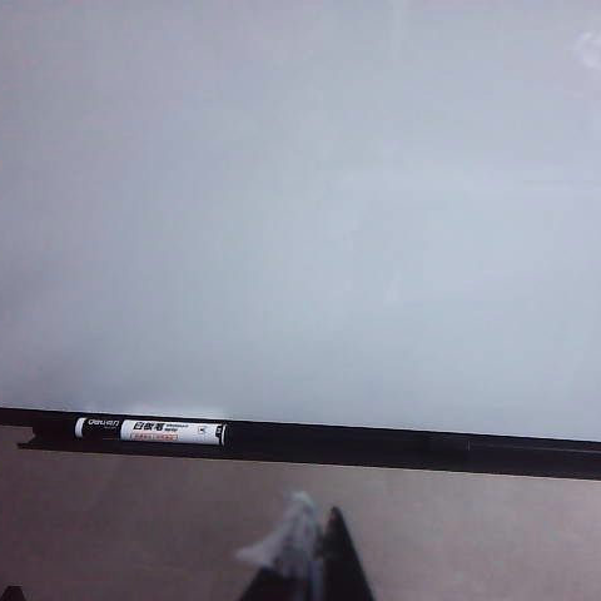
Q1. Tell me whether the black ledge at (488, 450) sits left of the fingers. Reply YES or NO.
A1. NO

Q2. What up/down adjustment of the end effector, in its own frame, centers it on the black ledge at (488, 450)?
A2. 24.5 cm down

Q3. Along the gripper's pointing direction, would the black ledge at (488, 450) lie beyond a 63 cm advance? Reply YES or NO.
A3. NO

